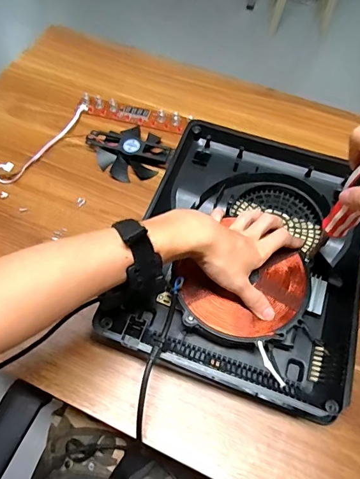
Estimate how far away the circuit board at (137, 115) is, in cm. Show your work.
Endpoints: (80, 102), (185, 125)
Actual size ≈ 18.0 cm
Size in pixels = √((185 − 80)² + (125 − 102)²) = 107 px
Focal length ≈ 390 px
Depth = focal length × actual size / size in pixels = 390 × 18.0 / 107 = 65.6 cm
